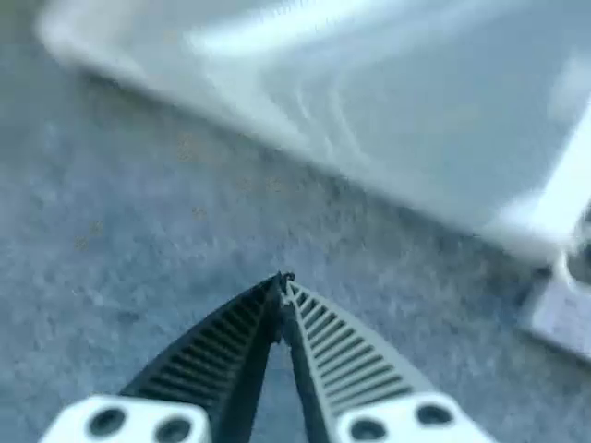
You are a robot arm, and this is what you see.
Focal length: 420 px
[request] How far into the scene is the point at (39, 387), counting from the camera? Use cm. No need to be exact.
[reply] 16cm
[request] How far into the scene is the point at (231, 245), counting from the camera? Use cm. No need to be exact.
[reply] 16cm
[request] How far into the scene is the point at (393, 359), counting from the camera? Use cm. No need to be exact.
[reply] 9cm
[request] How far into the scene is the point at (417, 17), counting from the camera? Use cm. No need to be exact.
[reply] 16cm
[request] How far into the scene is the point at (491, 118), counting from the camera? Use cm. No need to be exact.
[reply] 14cm
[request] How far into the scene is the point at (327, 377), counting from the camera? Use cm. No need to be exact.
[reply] 9cm
